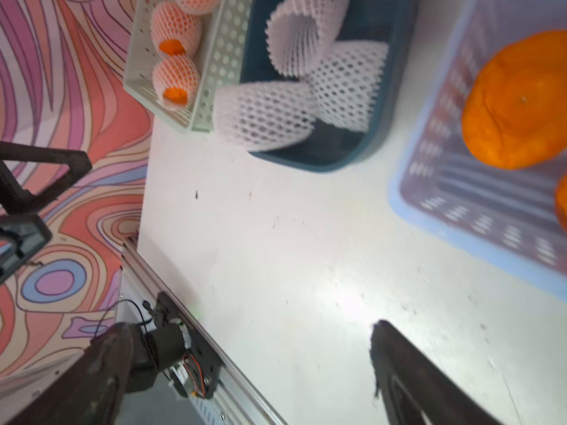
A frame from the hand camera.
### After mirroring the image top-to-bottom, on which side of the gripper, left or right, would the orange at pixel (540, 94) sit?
right

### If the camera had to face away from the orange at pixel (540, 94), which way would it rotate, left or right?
left

